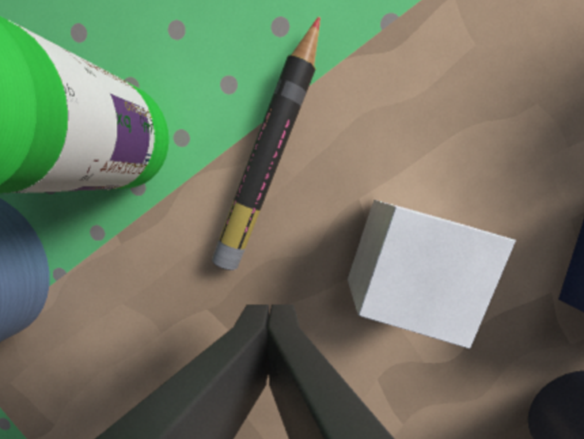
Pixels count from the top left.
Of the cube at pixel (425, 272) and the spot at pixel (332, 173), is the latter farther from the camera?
yes
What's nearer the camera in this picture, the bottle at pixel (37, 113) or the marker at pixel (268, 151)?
the bottle
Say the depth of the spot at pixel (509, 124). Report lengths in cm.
14.8 centimetres
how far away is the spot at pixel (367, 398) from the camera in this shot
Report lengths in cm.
17.1 centimetres
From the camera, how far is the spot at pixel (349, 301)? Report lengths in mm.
165 millimetres
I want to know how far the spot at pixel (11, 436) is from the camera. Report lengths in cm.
19.5 centimetres
